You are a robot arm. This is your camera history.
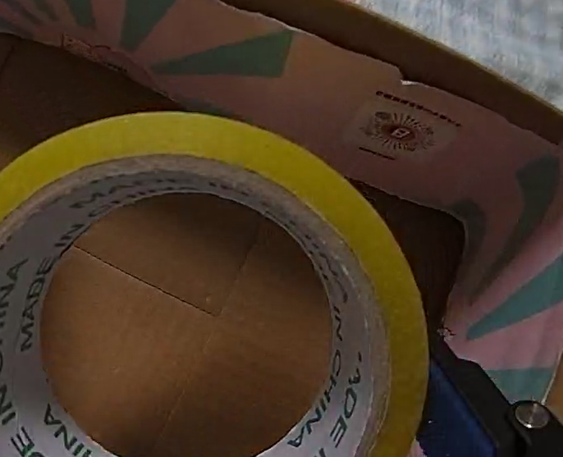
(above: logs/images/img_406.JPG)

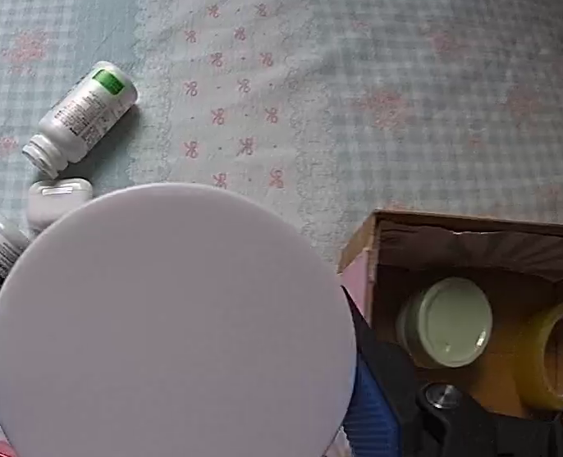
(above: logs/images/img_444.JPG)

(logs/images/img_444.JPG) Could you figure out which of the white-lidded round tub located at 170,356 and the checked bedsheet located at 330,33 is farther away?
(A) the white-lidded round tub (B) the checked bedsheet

B

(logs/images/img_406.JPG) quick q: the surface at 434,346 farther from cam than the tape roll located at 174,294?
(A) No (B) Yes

A

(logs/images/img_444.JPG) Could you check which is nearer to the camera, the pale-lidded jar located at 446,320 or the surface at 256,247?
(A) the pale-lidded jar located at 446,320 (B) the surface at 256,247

B

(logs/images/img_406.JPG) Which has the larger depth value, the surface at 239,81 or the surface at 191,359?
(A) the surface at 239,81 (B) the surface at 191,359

B

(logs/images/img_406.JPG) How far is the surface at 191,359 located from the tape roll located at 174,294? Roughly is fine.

3 centimeters

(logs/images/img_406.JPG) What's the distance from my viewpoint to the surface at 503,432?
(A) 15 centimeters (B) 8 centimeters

B

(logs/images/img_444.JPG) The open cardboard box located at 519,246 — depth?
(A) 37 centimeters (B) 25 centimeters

A

